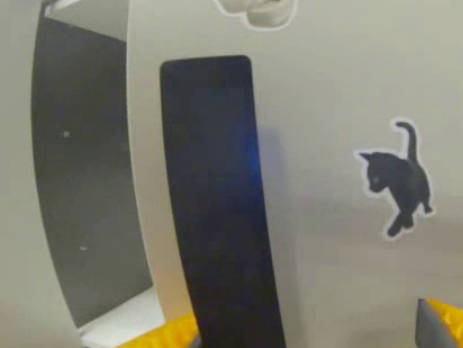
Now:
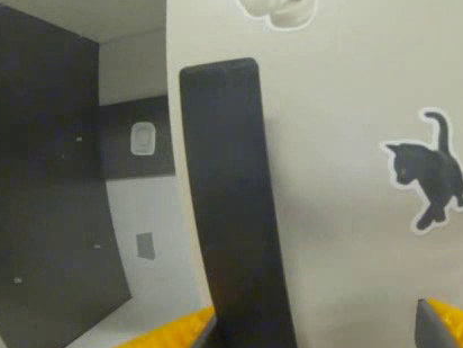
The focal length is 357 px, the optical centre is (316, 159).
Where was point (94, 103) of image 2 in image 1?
hidden
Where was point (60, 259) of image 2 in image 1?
[122, 235]
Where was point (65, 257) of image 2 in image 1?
[127, 233]
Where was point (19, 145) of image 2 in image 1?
[92, 140]
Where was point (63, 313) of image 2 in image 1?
[120, 280]
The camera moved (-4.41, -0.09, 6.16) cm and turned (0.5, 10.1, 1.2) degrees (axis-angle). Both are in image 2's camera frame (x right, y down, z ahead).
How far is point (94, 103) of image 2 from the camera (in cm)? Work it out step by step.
In image 1: hidden, so can't triangulate
Depth ~ 44.0 cm
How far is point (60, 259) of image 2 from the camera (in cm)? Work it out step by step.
In image 1: (122, 235)
Lens distortion: too large to triangulate
Depth ~ 32.0 cm
